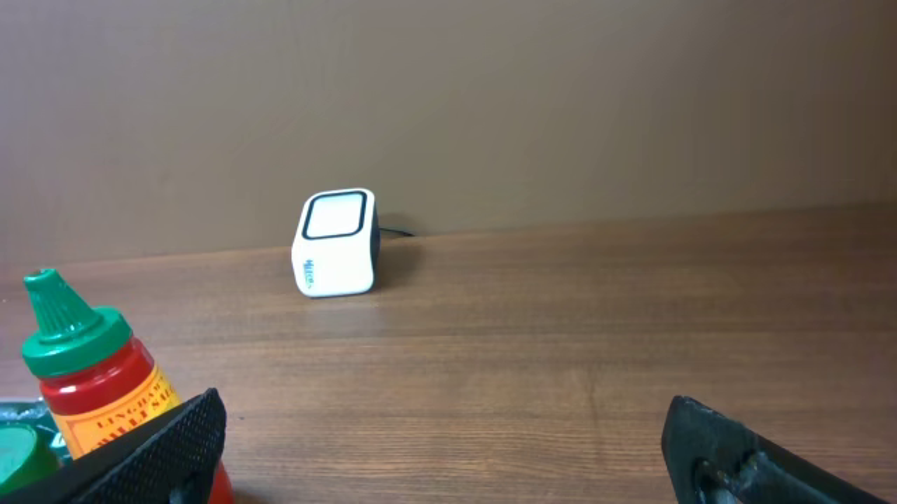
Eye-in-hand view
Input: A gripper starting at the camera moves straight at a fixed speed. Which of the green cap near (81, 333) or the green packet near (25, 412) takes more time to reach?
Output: The green packet
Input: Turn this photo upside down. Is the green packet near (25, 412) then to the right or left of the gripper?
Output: Right
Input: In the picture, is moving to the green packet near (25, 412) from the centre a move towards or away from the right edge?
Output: Away from
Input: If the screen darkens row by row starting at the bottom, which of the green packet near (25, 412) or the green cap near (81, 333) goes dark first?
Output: The green packet
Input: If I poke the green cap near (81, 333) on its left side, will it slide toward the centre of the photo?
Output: Yes
